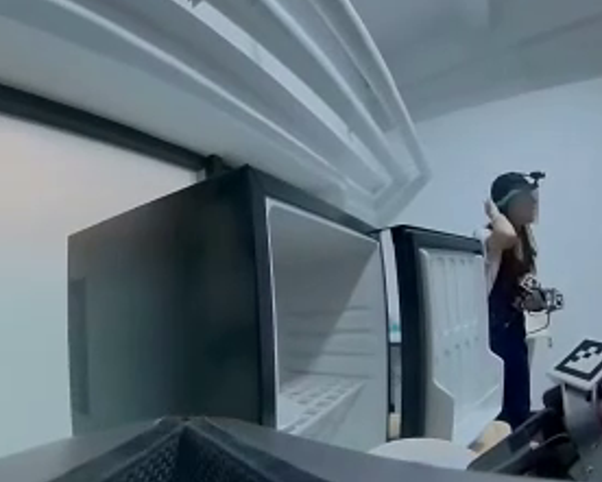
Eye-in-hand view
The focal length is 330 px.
The camera is separated from the spot at pixel (197,42) by 1.04 m.
The depth offset of the spot at pixel (103,162) relative to the spot at pixel (42,406) is 0.34 m.
The real-world distance between the spot at pixel (437,315) and the spot at pixel (199,103) is approximately 0.95 m.
The spot at pixel (247,251) sits 0.25 m from the camera.
From the lens, the spot at pixel (437,315) is about 0.66 m away.
The vector from the spot at pixel (247,251) to the spot at pixel (42,406) has a length of 0.87 m.
Between the spot at pixel (269,367) and the spot at pixel (199,103), the one that comes first in depth is the spot at pixel (269,367).
The segment joining the spot at pixel (269,367) and the spot at pixel (103,162) has a length of 1.05 m.
